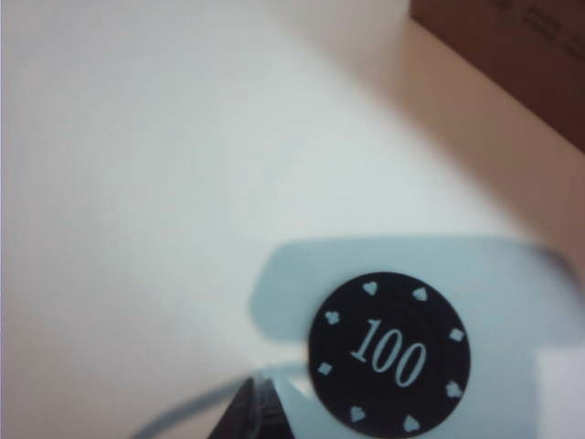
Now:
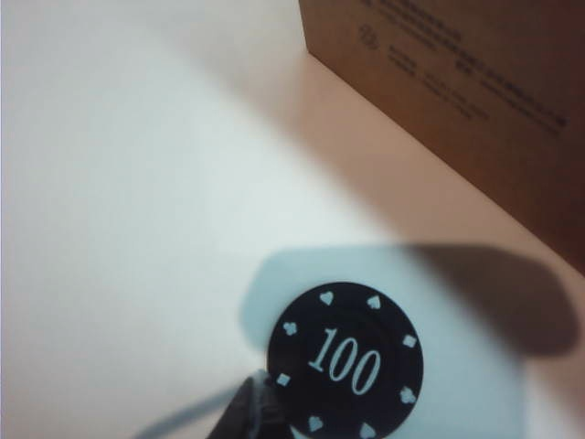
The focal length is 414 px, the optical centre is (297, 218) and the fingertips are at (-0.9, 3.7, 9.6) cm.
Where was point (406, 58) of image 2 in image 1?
[548, 19]
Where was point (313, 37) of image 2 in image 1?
[420, 1]
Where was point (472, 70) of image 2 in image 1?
out of view
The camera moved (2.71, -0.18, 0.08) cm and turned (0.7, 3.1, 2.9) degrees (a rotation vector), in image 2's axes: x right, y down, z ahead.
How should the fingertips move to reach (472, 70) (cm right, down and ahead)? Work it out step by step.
Same point in image 1: out of view, so can't triangulate
Depth ~ 8.3 cm
Right of the camera = (x - centre x) * depth / focal length = (472 - 297) * 8.3 / 414 = 3.5 cm
Down from the camera = (y - centre y) * depth / focal length = (70 - 218) * 8.3 / 414 = -3.0 cm
Offset = (right, down, depth) - fingertips = (3.5, -3.0, 8.3) - (-0.9, 3.7, 9.6) = (4.4, -6.7, -1.3) cm
Between the fingers? no
